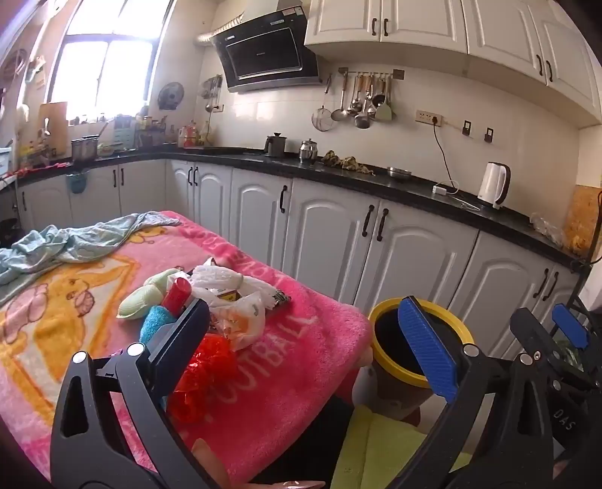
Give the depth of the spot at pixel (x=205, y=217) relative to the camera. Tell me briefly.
It's 142.6 cm away.
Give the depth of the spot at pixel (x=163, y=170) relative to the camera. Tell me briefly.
It's 156.0 cm away.
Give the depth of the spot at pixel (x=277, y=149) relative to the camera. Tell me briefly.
It's 152.1 cm away.
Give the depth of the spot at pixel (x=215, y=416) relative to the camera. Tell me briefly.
It's 18.8 cm away.
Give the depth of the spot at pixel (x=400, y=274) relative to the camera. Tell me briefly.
It's 84.6 cm away.
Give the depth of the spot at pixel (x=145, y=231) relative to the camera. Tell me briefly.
It's 58.7 cm away.
